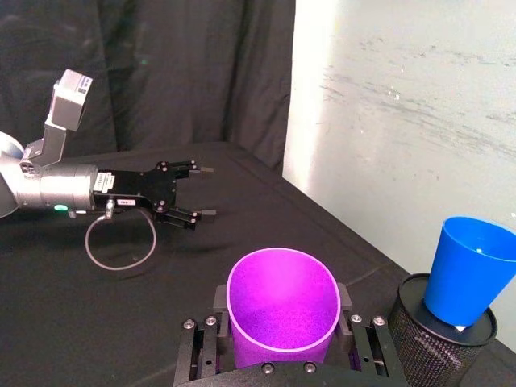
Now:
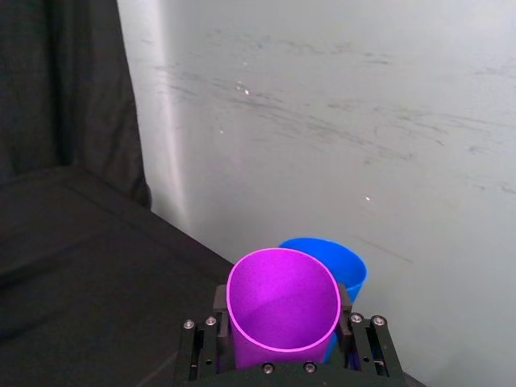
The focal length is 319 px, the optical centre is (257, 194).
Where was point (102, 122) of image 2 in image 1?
[260, 110]
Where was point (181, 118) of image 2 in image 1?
[323, 115]
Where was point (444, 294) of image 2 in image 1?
out of view
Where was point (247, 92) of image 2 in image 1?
[397, 97]
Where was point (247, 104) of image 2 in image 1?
[395, 108]
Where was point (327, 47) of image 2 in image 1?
[500, 59]
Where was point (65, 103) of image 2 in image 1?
[236, 91]
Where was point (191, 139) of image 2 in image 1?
[329, 135]
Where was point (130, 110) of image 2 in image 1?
[284, 102]
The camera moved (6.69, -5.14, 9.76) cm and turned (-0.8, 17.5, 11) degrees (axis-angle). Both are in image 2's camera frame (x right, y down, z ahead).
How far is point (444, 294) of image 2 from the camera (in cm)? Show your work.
In image 1: out of view, so can't triangulate
Depth: about 55.2 cm
